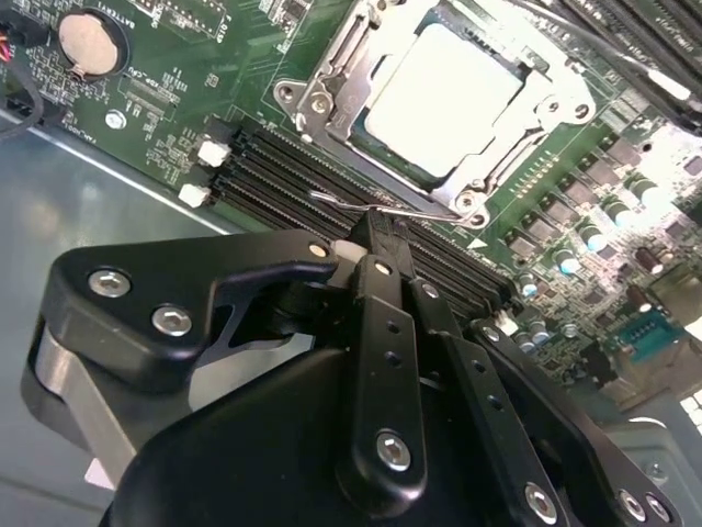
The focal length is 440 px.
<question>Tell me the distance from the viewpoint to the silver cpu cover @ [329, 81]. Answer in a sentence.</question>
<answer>Its depth is about 0.155 metres.</answer>
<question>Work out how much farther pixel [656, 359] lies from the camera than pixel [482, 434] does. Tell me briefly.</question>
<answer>By about 0.133 metres.</answer>
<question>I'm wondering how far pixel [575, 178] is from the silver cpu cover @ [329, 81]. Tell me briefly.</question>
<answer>Roughly 0.102 metres.</answer>
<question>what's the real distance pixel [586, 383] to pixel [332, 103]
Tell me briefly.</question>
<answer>About 0.193 metres.</answer>
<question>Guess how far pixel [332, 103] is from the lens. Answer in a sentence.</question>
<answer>I'd estimate 0.158 metres.</answer>
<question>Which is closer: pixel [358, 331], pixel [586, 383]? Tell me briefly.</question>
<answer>Pixel [358, 331], by the look of it.</answer>
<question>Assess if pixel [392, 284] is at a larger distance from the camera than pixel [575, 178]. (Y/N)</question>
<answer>N</answer>
